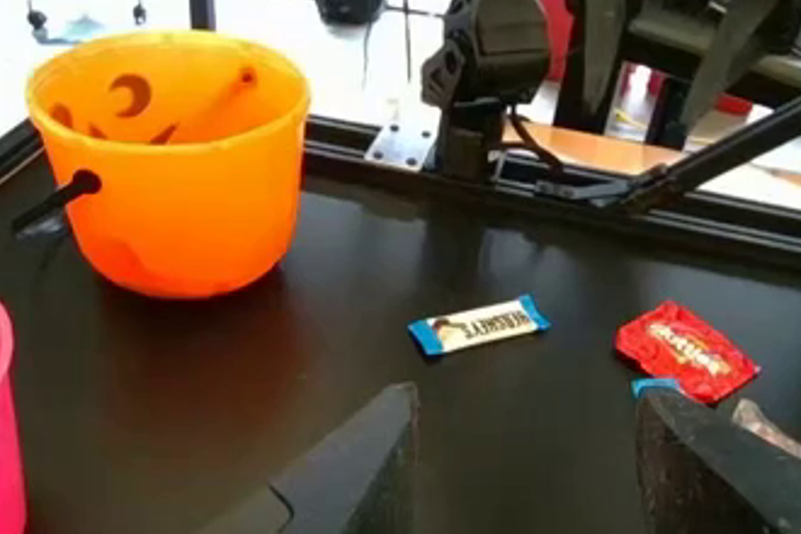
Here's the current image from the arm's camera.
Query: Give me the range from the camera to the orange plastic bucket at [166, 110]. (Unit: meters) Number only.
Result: 0.583
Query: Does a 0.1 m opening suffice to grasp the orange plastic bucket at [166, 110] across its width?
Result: no
